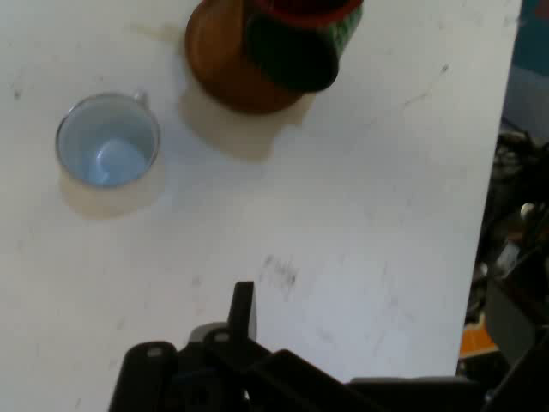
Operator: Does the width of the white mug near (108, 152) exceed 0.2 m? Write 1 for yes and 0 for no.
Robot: 0
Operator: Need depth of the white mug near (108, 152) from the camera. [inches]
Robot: around 21.0 in
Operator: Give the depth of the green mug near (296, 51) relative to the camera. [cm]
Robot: around 48.5 cm
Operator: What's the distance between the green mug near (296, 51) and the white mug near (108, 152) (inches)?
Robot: around 8.5 in
